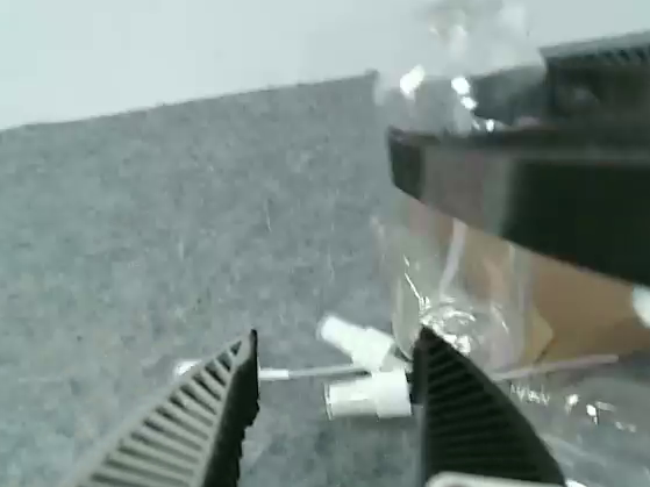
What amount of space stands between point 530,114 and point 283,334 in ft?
0.57

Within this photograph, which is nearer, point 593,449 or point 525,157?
point 525,157

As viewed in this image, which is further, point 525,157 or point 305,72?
point 305,72

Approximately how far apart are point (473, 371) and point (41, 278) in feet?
0.91

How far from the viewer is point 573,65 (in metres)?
0.14

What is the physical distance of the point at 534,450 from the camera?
0.284 ft

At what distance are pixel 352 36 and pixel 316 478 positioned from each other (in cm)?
35.8

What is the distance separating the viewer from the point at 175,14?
1.366 ft

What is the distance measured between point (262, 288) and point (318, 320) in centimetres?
3.8

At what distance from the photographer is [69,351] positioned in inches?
10.74

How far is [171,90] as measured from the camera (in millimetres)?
445

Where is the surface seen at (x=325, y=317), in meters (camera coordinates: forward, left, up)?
(0.279, 0.000, -0.040)

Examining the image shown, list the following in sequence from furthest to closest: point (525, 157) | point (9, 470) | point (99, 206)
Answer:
point (99, 206) → point (9, 470) → point (525, 157)

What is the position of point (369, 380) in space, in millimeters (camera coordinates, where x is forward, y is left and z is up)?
(236, -20, -62)

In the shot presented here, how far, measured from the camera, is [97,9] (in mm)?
403

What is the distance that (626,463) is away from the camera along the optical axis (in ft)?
0.77

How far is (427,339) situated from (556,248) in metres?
0.04

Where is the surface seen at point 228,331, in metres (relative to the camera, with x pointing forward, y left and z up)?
(0.278, 0.052, -0.047)

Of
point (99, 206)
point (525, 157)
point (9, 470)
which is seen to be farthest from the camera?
point (99, 206)

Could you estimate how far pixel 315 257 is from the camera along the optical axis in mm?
310

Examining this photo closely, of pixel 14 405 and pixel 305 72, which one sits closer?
pixel 14 405

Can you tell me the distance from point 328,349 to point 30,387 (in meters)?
0.15

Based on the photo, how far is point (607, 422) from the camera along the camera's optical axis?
0.24 metres
